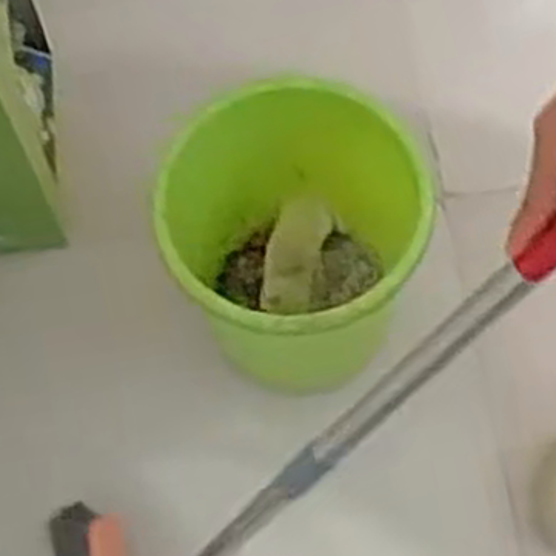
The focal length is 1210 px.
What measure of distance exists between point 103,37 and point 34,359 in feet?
1.326

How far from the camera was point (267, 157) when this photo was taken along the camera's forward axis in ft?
3.838

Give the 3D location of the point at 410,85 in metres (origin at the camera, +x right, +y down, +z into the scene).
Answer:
(0.160, -0.233, 1.451)

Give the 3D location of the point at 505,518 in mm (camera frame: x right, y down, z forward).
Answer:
(210, 219, 1149)

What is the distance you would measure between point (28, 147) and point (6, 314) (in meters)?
0.185

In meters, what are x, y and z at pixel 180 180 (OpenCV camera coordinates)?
(-0.089, -0.089, 1.108)

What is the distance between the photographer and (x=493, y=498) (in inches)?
45.43

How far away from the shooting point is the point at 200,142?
1.094m

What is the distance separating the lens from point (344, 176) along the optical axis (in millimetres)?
1231

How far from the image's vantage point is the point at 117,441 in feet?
4.042

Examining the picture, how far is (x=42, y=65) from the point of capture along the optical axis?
132.7 cm

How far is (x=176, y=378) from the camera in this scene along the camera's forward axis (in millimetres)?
1275

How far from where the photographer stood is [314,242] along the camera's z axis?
124.8cm

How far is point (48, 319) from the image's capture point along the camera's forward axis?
50.86 inches

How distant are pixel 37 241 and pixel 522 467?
55.5cm
